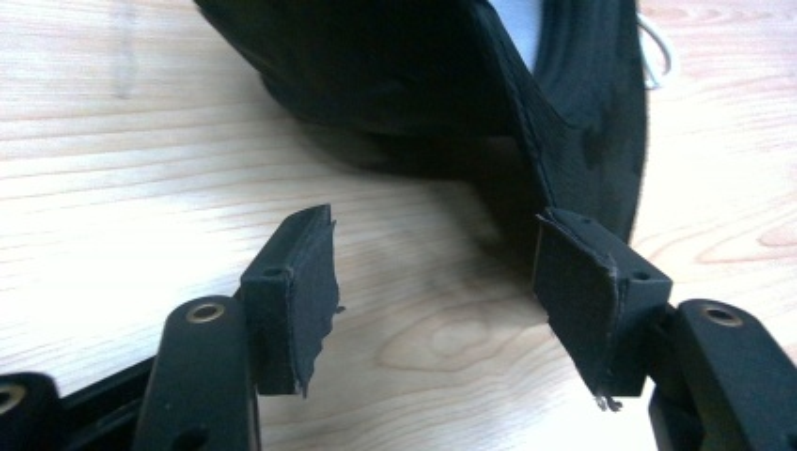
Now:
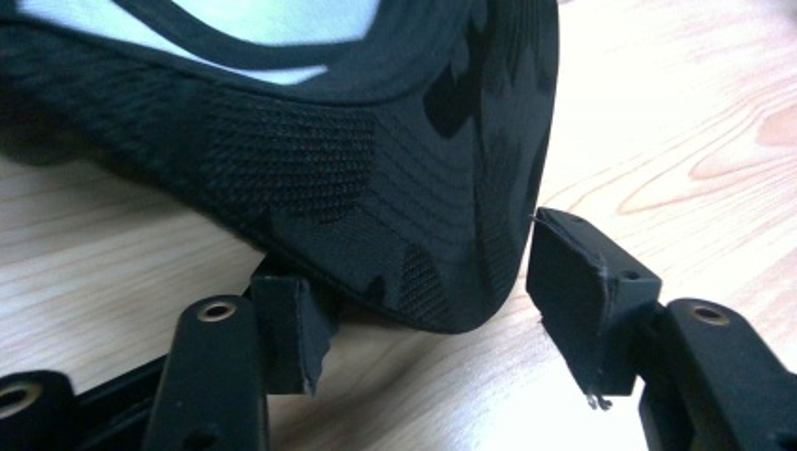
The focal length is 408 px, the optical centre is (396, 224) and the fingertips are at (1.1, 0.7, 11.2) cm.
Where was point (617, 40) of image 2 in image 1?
[696, 125]
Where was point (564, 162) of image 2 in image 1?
[653, 215]
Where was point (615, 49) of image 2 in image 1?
[694, 132]
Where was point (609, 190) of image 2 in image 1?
[689, 243]
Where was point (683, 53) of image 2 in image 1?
[754, 142]
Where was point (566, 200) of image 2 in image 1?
[653, 245]
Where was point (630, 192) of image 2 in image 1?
[706, 247]
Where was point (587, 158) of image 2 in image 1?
[670, 215]
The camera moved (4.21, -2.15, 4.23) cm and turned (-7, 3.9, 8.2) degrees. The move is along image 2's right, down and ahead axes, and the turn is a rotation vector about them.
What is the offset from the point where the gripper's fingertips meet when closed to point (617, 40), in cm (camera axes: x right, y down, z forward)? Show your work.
Match in image 1: (696, 125)
Lens distortion: small
Without the rotation = (696, 125) rotated by (7, -3.9, -8.2) degrees = (647, 36)
Parallax in x = 647 - 617 = 30 px
Pixels from centre = 647 - 396 = 251 px
Depth = (focal length × move right - pixels from centre × move ahead) / parallax = (408 × 4.21 - 251 × 4.23) / 30 = (1717.68 - 1061.73) / 30 = 655.95 / 30 = 21.9 cm
Right of the camera ≈ 11.9 cm
Down from the camera ≈ -10.1 cm
From the fingertips = (right, down, depth) - fingertips = (11.9, -10.1, 21.9) - (1.1, 0.7, 11.2) = (10.8, -10.8, 10.7) cm
Would closing now pinch that exact spot? no
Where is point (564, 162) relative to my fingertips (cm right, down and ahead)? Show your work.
Match in image 1: (653, 215)
Lens distortion: small
Without the rotation = (653, 215) rotated by (7, -3.9, -8.2) degrees = (612, 132)
Parallax in x = 612 - 564 = 48 px
Pixels from centre = 612 - 396 = 216 px
Depth = (focal length × move right - pixels from centre × move ahead) / parallax = (408 × 4.21 - 216 × 4.23) / 48 = (1717.68 - 913.68) / 48 = 804 / 48 = 16.8 cm
Right of the camera = (x - centre x) × depth / focal length = (564 - 396) × 16.8 / 408 = 6.9 cm
Down from the camera = (y - centre y) × depth / focal length = (162 - 224) × 16.8 / 408 = -2.6 cm
From the fingertips = (right, down, depth) - fingertips = (6.9, -2.6, 16.8) - (1.1, 0.7, 11.2) = (5.8, -3.3, 5.6) cm
Would closing now pinch that exact spot? no
